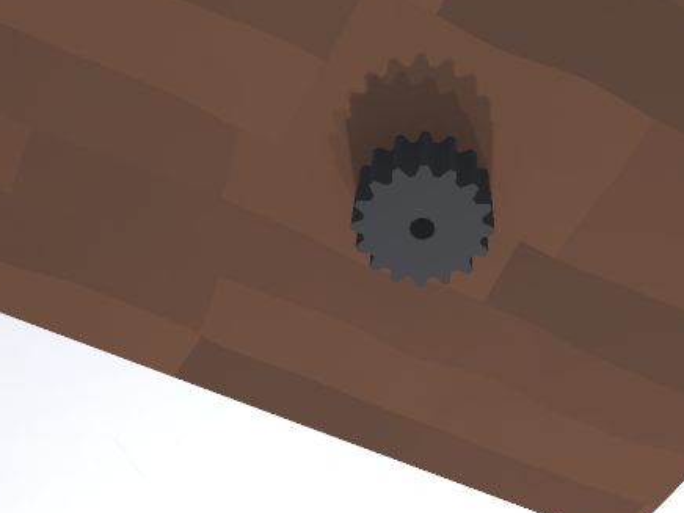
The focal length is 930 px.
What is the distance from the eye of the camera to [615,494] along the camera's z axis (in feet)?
1.226

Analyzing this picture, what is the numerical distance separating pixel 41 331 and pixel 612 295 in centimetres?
21.2

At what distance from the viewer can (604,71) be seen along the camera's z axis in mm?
276

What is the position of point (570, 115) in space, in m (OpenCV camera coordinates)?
(0.070, -0.043, 0.284)

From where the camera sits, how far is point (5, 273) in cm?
33.8

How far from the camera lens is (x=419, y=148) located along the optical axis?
28.5 centimetres

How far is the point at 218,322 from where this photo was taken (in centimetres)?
34.2

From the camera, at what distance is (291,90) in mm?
288

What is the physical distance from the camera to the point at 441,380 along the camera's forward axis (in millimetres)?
348

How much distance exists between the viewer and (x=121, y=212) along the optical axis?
1.046 feet

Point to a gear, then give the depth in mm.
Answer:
(432, 195), 278 mm

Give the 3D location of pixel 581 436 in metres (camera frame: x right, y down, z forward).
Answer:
(0.093, 0.070, 0.358)
